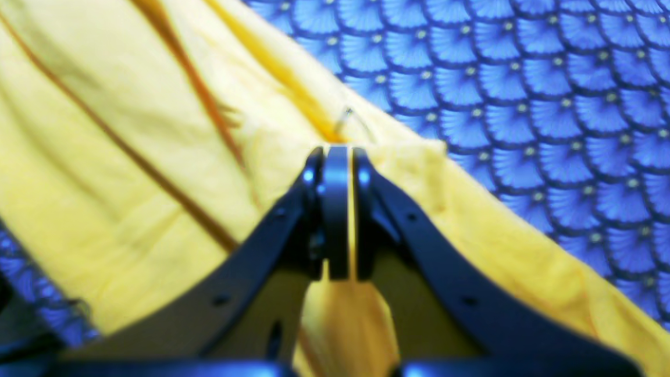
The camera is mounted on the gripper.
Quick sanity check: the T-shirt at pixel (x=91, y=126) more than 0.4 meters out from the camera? no
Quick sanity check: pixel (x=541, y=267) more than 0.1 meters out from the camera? yes
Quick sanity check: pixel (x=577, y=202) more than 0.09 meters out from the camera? yes
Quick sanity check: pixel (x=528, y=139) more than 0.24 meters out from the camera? no
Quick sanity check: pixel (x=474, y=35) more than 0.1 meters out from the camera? yes
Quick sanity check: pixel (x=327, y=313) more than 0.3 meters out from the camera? no
